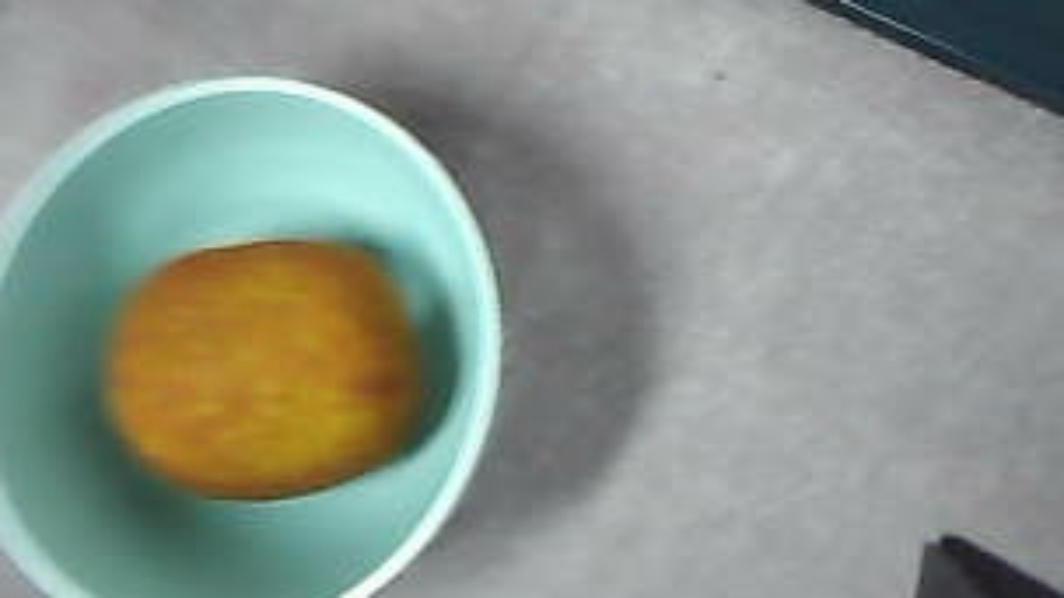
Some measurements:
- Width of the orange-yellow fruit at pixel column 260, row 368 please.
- 0.071 metres
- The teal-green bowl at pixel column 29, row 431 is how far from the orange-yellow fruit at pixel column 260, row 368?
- 0.052 metres
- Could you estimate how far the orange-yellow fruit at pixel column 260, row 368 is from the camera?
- 0.337 metres
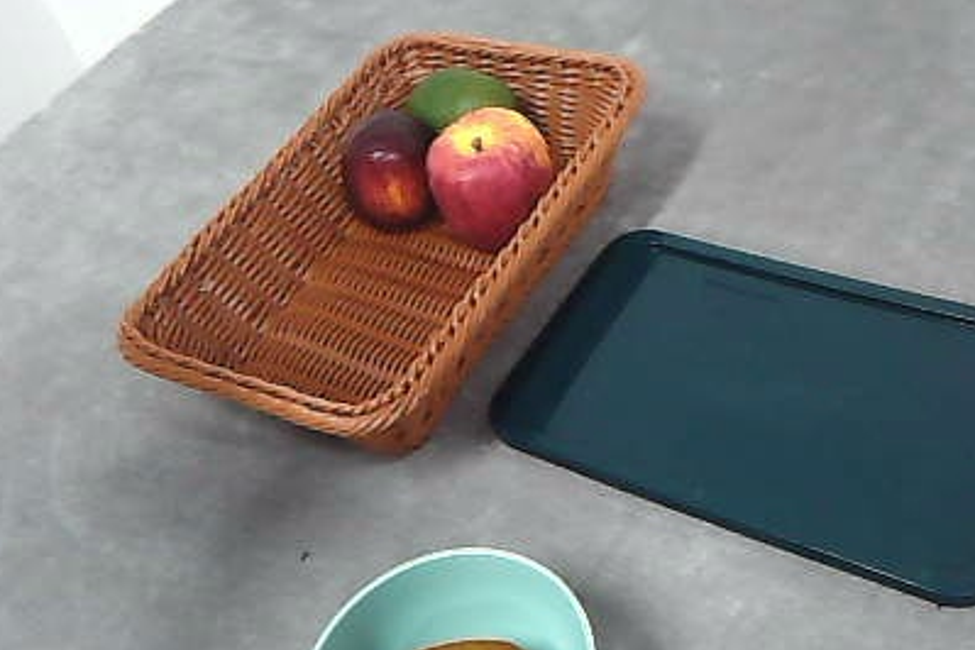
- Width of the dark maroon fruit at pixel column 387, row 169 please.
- 0.047 metres
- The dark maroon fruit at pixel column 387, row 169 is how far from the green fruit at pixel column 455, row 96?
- 0.063 metres
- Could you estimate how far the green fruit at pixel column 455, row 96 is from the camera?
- 0.647 metres
